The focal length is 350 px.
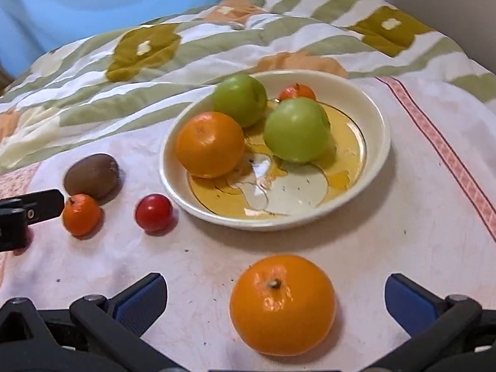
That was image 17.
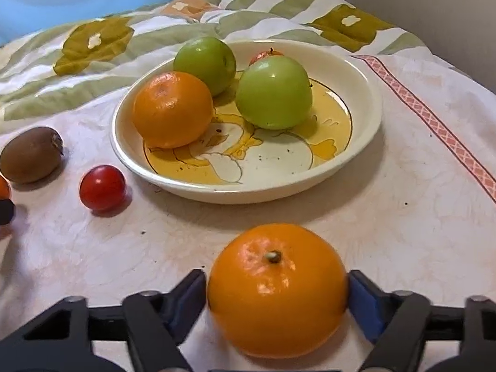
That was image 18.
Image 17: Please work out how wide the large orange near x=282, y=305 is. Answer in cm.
I'd estimate 6.2cm.

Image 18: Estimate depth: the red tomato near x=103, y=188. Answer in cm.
Close to 20.6cm.

